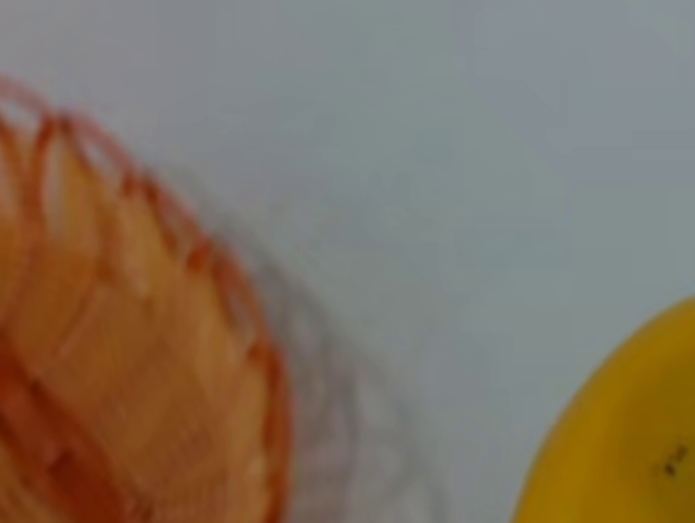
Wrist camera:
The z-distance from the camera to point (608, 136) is 0.299 meters.
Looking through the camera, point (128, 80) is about 0.347 meters away.
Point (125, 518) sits 0.277 meters from the camera.
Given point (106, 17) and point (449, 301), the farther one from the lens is point (106, 17).
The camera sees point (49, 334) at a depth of 0.306 meters.
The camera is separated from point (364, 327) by 0.291 meters.
